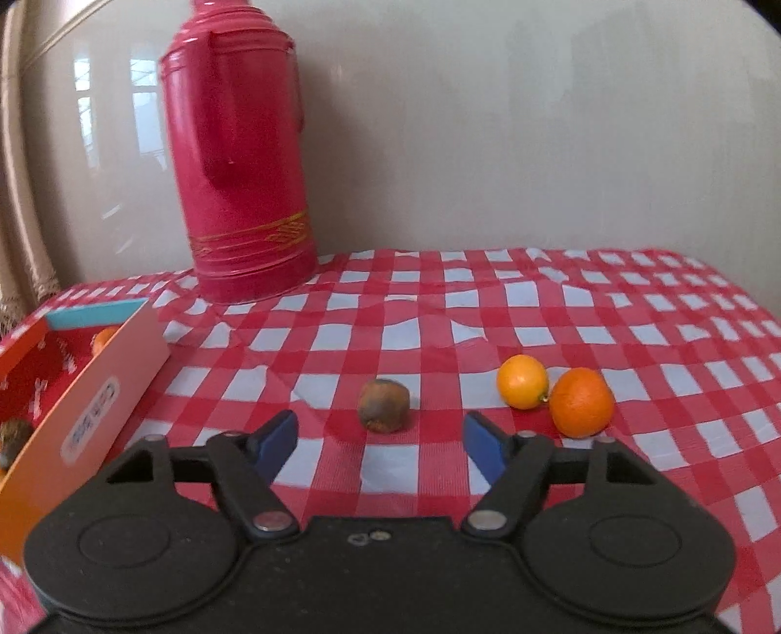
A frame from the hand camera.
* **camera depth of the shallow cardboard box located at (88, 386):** 17 cm
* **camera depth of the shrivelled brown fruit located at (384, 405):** 19 cm
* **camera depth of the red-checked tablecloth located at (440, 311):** 30 cm
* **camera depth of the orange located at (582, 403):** 17 cm
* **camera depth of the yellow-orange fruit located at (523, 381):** 19 cm
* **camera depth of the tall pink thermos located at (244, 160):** 29 cm
